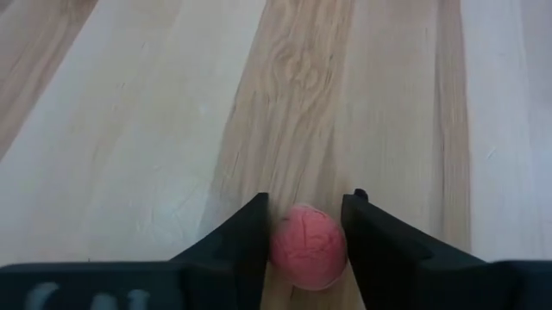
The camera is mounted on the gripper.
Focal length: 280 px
A gripper closing on the small pink wrinkled ball needs an opening of about 2.6 cm.
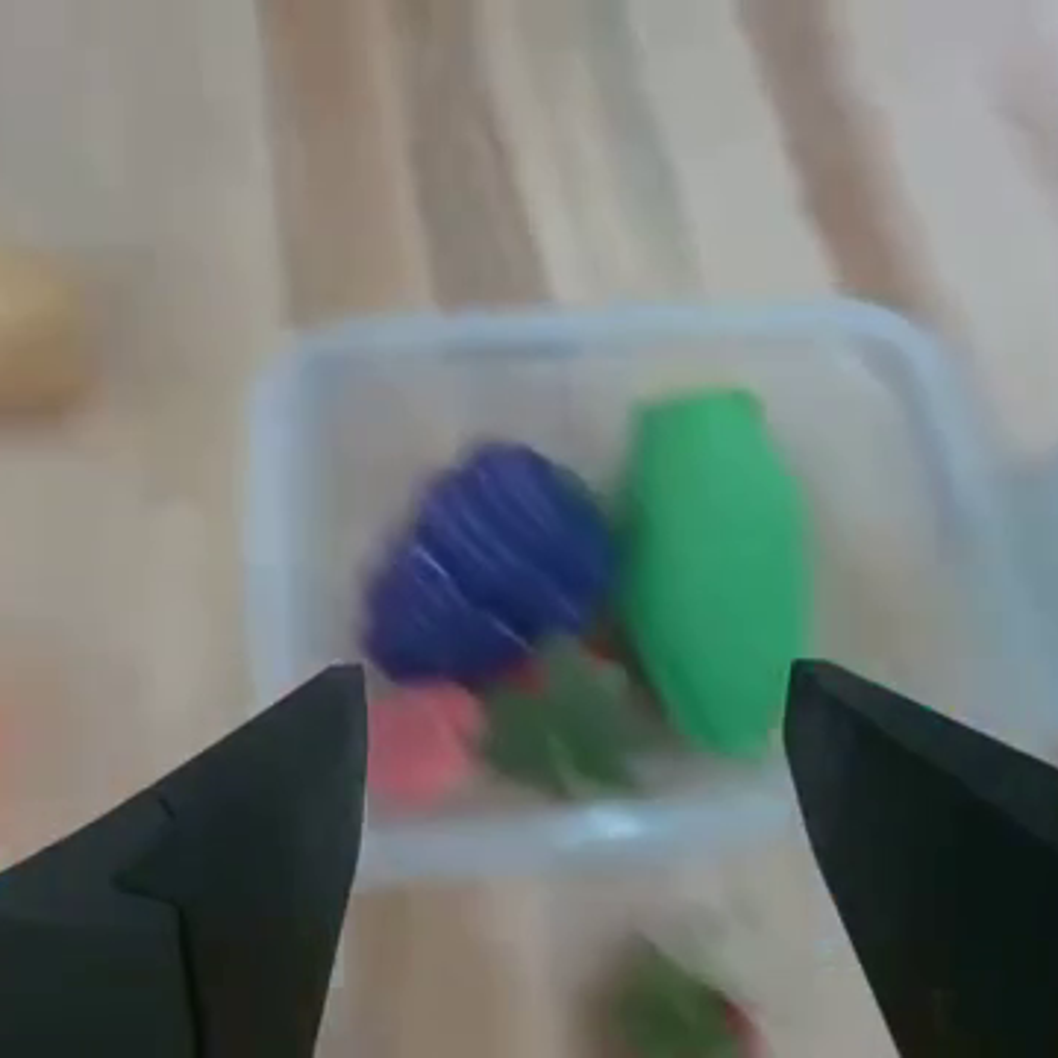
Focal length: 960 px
A gripper closing on the ribbed purple toy fruit needs an opening of about 4.3 cm.
